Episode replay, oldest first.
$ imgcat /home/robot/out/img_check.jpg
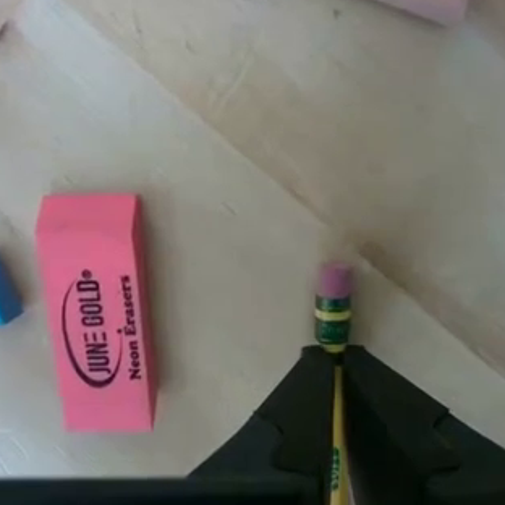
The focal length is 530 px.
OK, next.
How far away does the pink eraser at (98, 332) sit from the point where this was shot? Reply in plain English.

In camera coordinates, the pink eraser at (98, 332) has a depth of 105 mm.

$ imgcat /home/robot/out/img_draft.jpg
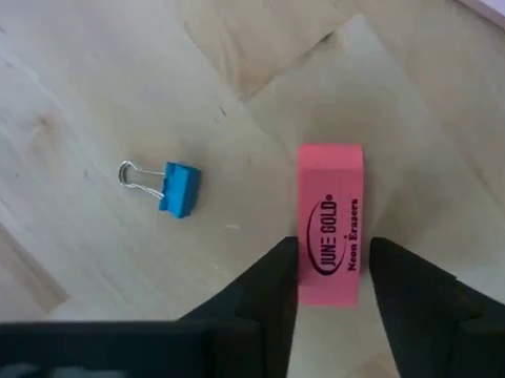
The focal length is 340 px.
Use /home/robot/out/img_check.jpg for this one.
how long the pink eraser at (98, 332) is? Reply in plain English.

The object referred to as the pink eraser at (98, 332) is roughly 49 mm long.

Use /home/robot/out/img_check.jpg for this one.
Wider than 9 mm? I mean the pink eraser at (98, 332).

yep

